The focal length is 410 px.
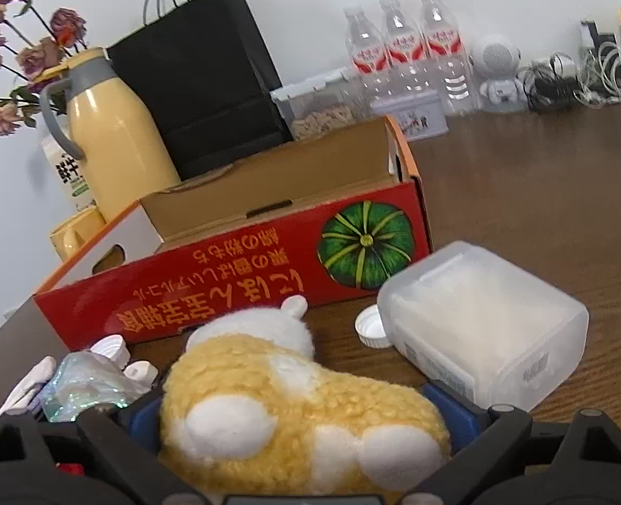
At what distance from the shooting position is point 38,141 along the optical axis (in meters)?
0.81

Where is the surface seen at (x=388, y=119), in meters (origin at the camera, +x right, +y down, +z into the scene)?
(0.076, -0.132, 0.382)

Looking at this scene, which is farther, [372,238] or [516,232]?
[516,232]

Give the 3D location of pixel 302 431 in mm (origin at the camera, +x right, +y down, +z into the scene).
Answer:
(-2, 44, 94)

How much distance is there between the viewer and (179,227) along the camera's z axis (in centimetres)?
50.6

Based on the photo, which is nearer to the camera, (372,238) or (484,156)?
(372,238)

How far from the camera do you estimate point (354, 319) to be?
9.66 inches

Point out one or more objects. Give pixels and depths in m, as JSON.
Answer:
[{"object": "open red box", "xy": [249, 265], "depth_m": 0.256}, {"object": "plush", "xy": [282, 419], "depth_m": 0.095}]

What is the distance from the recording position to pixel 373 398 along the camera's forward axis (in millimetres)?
101

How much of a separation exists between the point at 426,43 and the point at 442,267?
52.8cm

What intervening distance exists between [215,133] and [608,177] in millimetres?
558

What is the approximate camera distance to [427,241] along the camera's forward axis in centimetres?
23.8

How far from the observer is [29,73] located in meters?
0.51

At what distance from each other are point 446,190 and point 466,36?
0.40 meters

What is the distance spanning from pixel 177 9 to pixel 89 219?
1.193 feet

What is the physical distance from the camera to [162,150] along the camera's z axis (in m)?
0.59

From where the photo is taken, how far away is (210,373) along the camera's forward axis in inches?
3.99

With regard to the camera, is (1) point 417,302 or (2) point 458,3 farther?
(2) point 458,3
